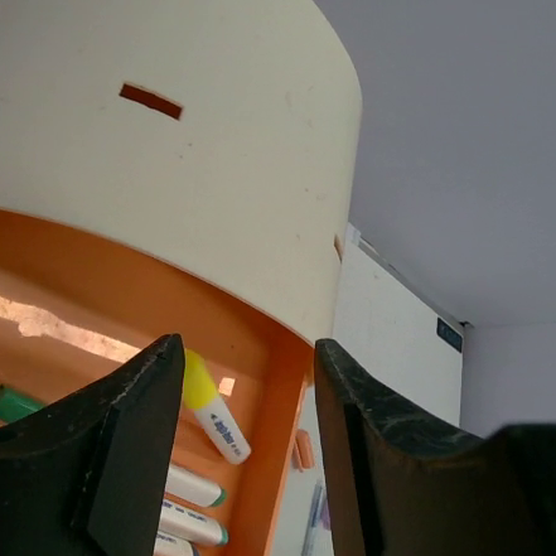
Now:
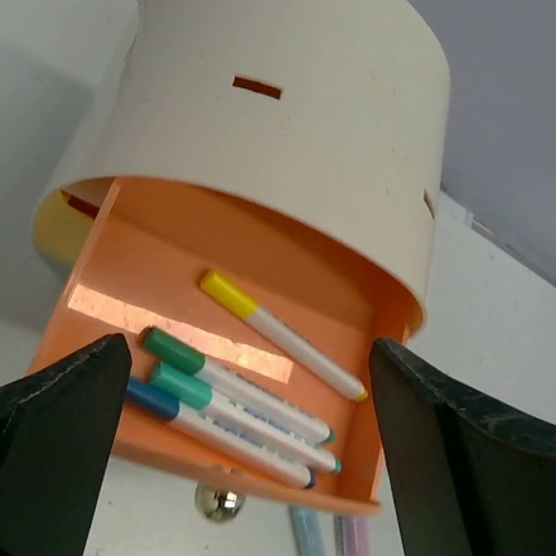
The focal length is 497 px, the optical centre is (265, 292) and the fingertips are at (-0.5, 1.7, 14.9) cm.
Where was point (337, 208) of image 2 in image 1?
[241, 260]
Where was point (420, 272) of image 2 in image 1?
[326, 328]
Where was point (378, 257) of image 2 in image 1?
[284, 316]
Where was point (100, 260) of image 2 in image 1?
out of view
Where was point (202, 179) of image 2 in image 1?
[70, 216]
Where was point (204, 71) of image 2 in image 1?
[84, 73]
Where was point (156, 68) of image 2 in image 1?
[17, 57]
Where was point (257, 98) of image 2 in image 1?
[151, 115]
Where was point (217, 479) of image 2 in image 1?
out of view
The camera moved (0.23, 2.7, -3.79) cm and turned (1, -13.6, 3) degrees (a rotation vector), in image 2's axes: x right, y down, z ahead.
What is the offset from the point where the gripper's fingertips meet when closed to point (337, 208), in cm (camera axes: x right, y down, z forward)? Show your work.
Same point in image 1: (241, 260)
Lens distortion: small
With the camera's turn undone = (241, 260) rotated by (-1, 13.6, -3) degrees = (359, 266)
Shift in y = 266 - 208 = 58 px
Pixels from centre = 266 - 292 = -26 px
Depth = (focal length * move down - pixels from centre * move ahead) / shift = (497 * 2.7 - (-26) * (-3.79)) / 58 = (1341.9 - 98.54) / 58 = 1243.36 / 58 = 21.4 cm
Right of the camera = (x - centre x) * depth / focal length = (337 - 265) * 21.4 / 497 = 3.1 cm
Down from the camera = (y - centre y) * depth / focal length = (208 - 292) * 21.4 / 497 = -3.6 cm
Offset = (right, down, depth) - fingertips = (3.1, -3.6, 21.4) - (-0.5, 1.7, 14.9) = (3.6, -5.3, 6.5) cm
Would closing now pinch that exact spot? no
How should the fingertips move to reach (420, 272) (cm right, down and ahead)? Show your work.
Same point in image 1: (326, 328)
Lens distortion: small
With the camera's turn undone = (326, 328) rotated by (-1, 13.6, -3) degrees = (454, 333)
Shift in y = 333 - 272 = 61 px
Pixels from centre = 333 - 292 = 41 px
Depth = (focal length * move down - pixels from centre * move ahead) / shift = (497 * 2.7 - 41 * (-3.79)) / 61 = (1341.9 - (-155.39)) / 61 = 1497.29 / 61 = 24.5 cm
Right of the camera = (x - centre x) * depth / focal length = (420 - 265) * 24.5 / 497 = 7.6 cm
Down from the camera = (y - centre y) * depth / focal length = (272 - 292) * 24.5 / 497 = -1.0 cm
Offset = (right, down, depth) - fingertips = (7.6, -1.0, 24.5) - (-0.5, 1.7, 14.9) = (8.1, -2.7, 9.6) cm
Would closing now pinch that exact spot? no
